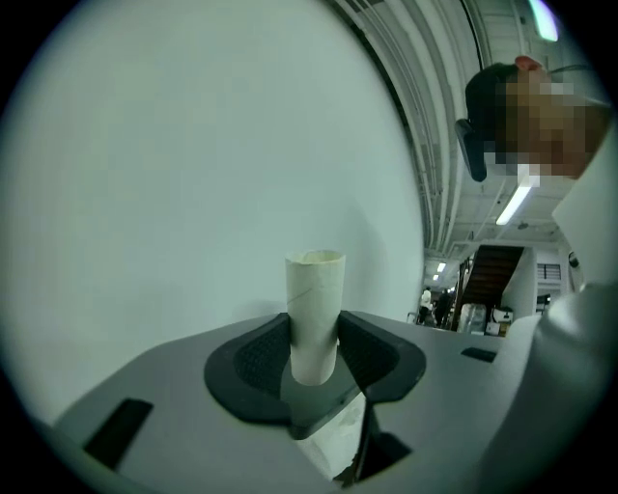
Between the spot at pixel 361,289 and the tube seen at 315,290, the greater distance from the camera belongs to the spot at pixel 361,289.
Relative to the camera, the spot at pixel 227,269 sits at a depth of 120 mm.
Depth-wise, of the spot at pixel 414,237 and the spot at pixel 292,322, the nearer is the spot at pixel 292,322.
